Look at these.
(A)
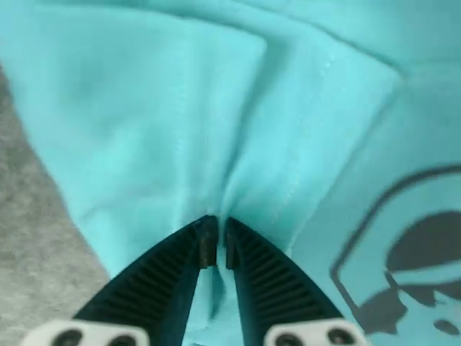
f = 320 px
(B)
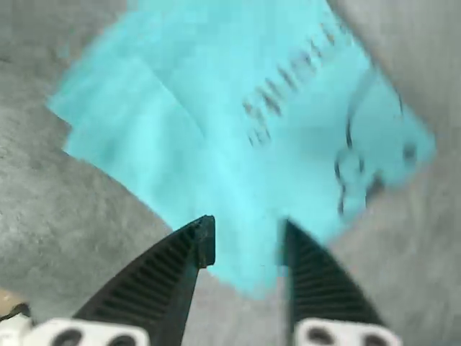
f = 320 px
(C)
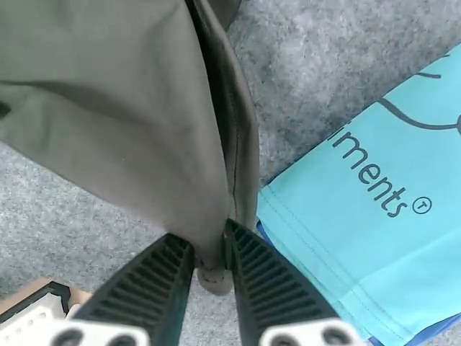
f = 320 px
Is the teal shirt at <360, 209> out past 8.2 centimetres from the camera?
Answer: Yes.
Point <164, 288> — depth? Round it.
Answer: 9 centimetres.
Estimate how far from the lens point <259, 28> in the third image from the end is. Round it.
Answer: 10 centimetres.
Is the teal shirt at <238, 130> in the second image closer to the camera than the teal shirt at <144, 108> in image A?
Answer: No.
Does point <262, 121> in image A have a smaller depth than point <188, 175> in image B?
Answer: Yes.
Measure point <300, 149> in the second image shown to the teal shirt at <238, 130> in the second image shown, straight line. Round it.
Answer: 4 centimetres.
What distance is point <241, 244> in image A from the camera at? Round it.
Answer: 11 centimetres.
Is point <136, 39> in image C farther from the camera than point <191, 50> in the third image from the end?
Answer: Yes.
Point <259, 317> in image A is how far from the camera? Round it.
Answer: 8 centimetres.
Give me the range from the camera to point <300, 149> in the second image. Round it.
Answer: 20 centimetres.
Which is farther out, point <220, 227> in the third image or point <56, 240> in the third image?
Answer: Point <56, 240> in the third image.
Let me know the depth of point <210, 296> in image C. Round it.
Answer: 26 centimetres.
